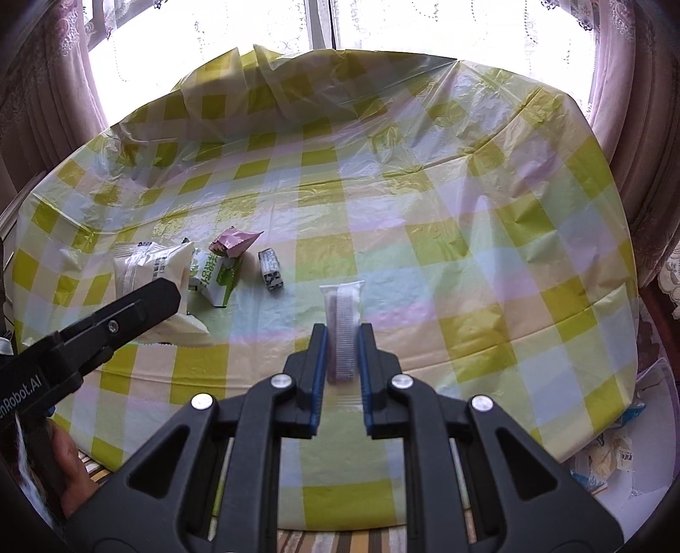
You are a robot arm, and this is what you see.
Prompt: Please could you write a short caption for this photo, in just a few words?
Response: Robot gripper over a checked tablecloth

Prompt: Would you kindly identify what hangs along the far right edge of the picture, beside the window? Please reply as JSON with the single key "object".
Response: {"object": "curtain"}

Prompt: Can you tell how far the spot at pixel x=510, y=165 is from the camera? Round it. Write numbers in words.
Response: Twenty-six centimetres.

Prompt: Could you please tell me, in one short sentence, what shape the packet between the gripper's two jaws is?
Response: It is a long, narrow rectangle.

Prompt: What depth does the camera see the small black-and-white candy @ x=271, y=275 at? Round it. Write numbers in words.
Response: Twenty-two centimetres.

